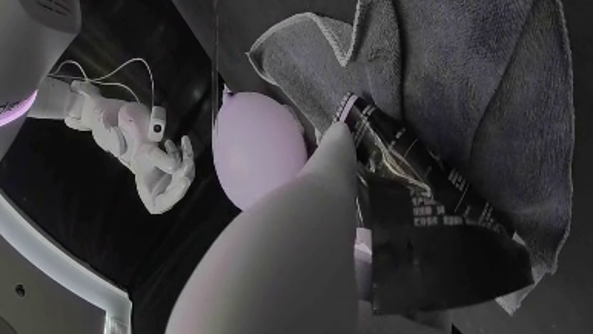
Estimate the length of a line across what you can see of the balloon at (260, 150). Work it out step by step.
True size ≈ 14.7 cm
Edge pixels: (214, 150), (306, 150)
Size in the image = 306 − 214 = 92 px
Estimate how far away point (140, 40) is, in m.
0.885
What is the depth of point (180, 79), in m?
1.105
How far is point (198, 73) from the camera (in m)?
1.148
